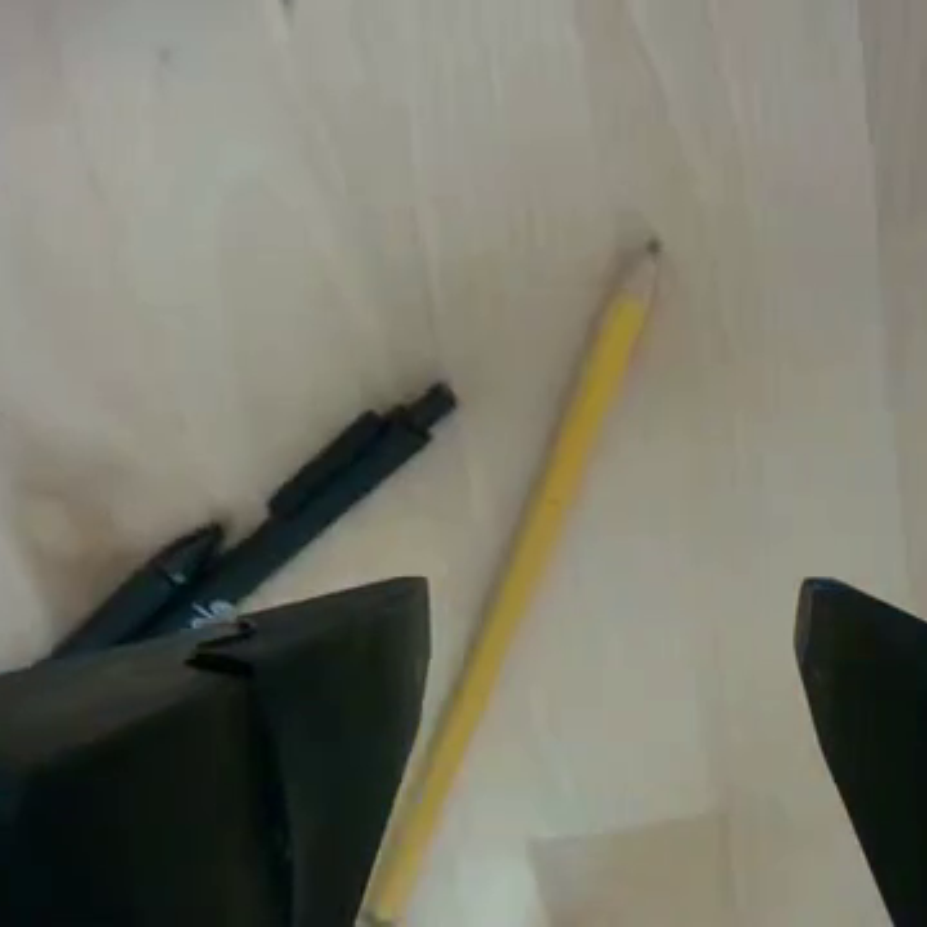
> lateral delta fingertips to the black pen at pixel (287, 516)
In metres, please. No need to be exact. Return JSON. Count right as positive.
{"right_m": -0.06}
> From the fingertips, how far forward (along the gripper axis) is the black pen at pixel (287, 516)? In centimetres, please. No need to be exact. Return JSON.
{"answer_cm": 6}
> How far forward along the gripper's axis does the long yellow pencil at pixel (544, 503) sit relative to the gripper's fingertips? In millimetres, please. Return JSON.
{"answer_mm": 61}
